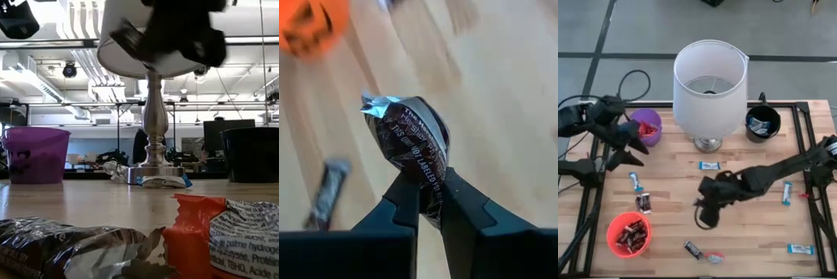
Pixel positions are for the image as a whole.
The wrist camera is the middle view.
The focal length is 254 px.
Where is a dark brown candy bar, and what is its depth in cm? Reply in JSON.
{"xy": [411, 143], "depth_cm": 8.7}
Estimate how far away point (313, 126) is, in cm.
29.9
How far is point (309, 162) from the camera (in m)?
0.293
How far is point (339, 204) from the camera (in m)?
0.272
